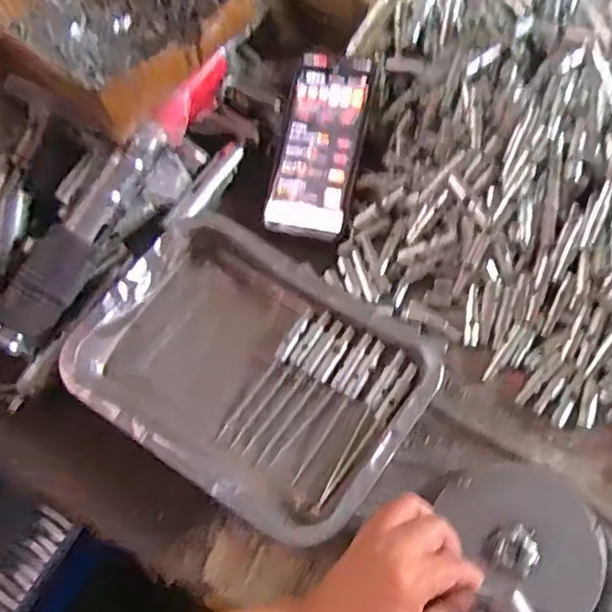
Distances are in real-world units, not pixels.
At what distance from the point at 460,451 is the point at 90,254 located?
1.098 feet

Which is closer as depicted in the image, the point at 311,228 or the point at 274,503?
the point at 274,503

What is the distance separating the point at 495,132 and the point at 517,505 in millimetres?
292

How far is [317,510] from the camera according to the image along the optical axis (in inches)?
16.69

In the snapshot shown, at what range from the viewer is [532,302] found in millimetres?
457

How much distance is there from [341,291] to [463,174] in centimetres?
13.5

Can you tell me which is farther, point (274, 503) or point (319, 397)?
point (319, 397)

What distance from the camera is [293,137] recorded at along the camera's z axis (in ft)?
1.79

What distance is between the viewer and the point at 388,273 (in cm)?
49.6

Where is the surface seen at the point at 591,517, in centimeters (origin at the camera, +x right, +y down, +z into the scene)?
(20.8, 15.3, 39.2)

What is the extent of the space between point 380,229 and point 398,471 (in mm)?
210

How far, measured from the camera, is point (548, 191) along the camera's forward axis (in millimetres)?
455

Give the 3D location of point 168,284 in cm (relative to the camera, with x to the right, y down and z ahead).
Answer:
(-11.2, -1.5, 51.9)

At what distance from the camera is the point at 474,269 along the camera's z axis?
467 millimetres

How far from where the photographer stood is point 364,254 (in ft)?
1.67

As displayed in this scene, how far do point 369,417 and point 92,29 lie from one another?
0.39 meters

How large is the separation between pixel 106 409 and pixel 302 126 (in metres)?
0.29

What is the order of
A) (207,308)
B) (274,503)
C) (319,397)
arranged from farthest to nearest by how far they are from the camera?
(207,308)
(319,397)
(274,503)

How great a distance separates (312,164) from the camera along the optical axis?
53.5 centimetres

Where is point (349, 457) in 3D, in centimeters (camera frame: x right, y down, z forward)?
(3.4, 11.6, 43.9)

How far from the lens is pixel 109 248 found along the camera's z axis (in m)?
0.53

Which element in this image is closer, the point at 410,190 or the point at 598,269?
the point at 598,269

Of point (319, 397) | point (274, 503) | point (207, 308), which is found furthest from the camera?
point (207, 308)
